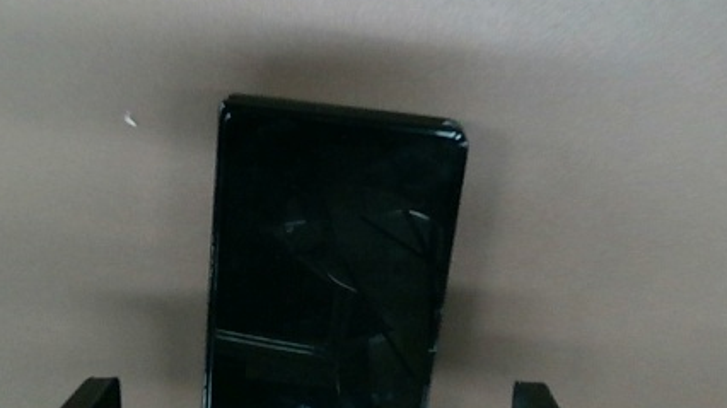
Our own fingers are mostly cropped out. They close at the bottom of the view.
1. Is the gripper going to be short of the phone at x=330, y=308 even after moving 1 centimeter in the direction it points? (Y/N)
Y.
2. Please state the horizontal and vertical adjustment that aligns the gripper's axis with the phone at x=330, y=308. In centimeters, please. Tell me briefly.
Shift 0.2 centimeters to the right and 1.5 centimeters up.
